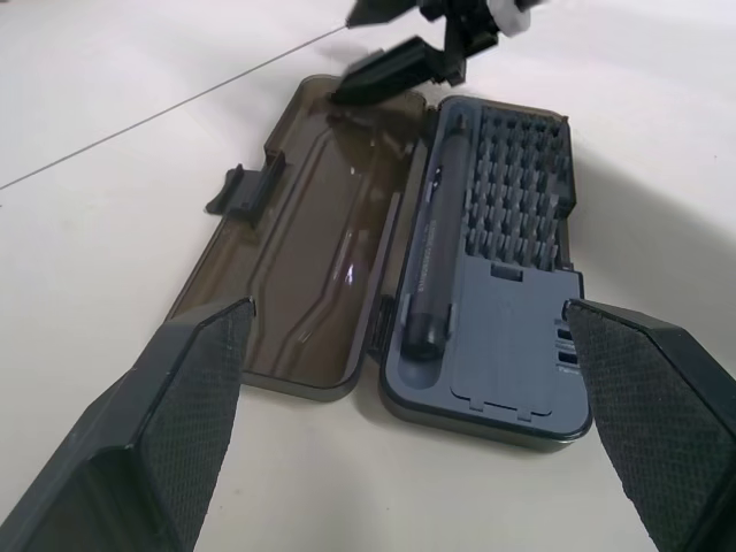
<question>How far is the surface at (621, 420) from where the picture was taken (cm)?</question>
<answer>7.9</answer>
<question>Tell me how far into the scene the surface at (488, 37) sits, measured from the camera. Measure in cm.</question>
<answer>25.7</answer>
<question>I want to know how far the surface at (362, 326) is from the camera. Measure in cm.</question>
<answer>18.7</answer>
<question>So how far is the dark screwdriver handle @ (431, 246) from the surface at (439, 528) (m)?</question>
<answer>0.110</answer>
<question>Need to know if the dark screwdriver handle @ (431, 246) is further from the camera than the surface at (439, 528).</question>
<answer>yep</answer>
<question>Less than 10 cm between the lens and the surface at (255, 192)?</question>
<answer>nope</answer>
